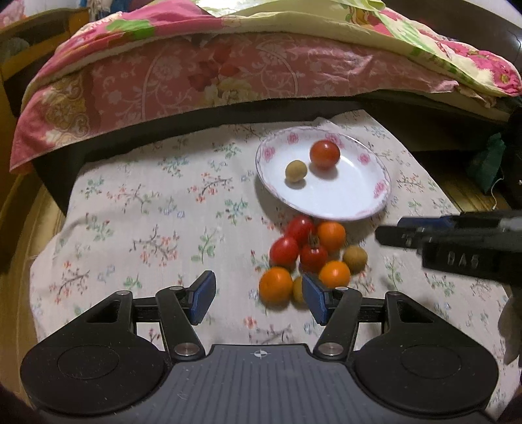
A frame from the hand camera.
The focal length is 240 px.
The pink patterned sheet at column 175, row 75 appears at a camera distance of 0.293 meters.
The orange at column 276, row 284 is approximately 0.031 meters in width.
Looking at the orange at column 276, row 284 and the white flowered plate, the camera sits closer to the orange.
